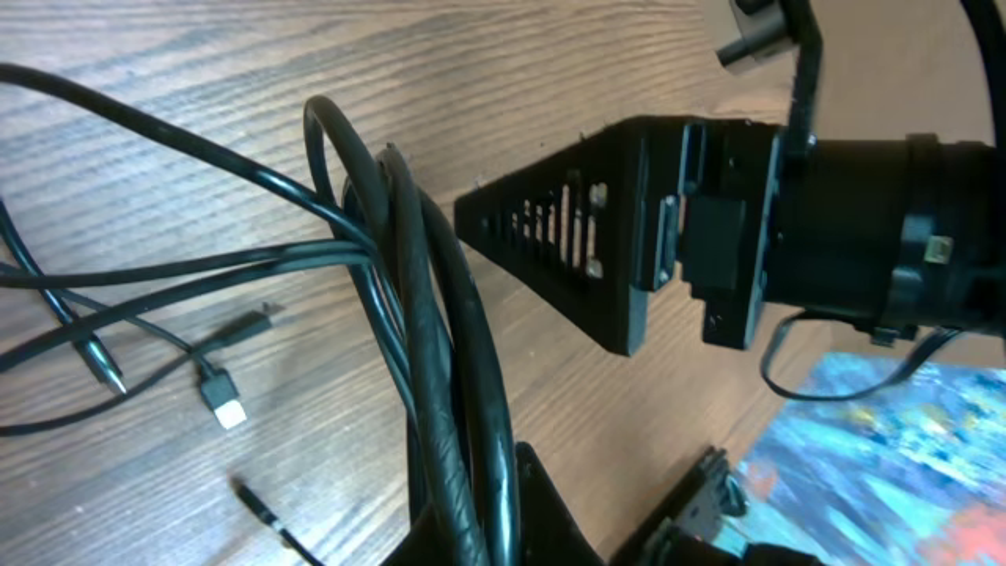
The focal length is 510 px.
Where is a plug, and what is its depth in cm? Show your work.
Position in the image: (217, 390)
Edge pixels: (205, 365), (235, 425)
Apparent size = √((235 − 205)² + (425 − 365)²) = 67 px
Real size ≈ 3.7 cm
Distance from the camera = focal length × real size / apparent size = 510 × 3.7 / 67 = 28.2 cm
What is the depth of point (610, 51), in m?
0.48
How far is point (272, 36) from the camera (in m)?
0.29
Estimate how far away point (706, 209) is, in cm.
14.3
